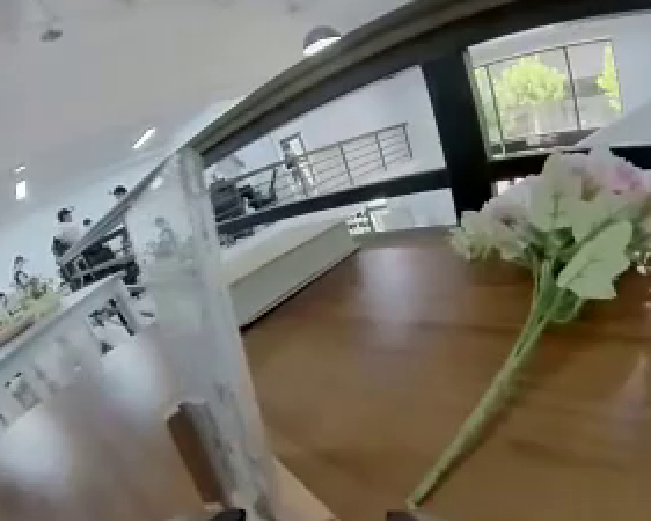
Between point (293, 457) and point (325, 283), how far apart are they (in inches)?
9.67

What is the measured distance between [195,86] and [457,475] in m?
5.59

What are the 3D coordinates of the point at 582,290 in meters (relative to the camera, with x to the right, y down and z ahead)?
(0.146, 0.012, 0.174)

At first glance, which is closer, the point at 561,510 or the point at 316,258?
the point at 561,510

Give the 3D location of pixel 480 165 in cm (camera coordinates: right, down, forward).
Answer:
(20.6, -13.2, 45.4)

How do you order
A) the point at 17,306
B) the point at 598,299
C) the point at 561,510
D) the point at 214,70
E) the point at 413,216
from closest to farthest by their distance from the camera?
the point at 561,510, the point at 598,299, the point at 17,306, the point at 214,70, the point at 413,216

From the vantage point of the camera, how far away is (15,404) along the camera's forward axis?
0.78 m

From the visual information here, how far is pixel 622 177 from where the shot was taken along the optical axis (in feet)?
0.70

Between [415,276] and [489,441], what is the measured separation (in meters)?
0.21

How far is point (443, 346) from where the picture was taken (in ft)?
0.71

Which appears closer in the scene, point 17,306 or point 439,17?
point 439,17

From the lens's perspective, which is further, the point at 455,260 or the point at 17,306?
the point at 17,306

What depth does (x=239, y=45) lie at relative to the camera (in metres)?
4.77

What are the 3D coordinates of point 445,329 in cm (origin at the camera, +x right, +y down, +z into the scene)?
(8.4, 4.7, 23.3)

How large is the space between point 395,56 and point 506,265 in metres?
0.33

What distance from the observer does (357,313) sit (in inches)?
11.88

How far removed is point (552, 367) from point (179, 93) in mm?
5522

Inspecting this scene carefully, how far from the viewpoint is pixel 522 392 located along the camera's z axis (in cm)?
15.4

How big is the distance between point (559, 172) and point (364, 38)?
352 millimetres

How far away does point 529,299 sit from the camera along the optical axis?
23.0 cm

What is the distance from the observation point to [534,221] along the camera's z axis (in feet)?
0.76

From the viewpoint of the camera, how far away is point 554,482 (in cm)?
10.3

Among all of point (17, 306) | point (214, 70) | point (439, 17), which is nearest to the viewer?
point (439, 17)
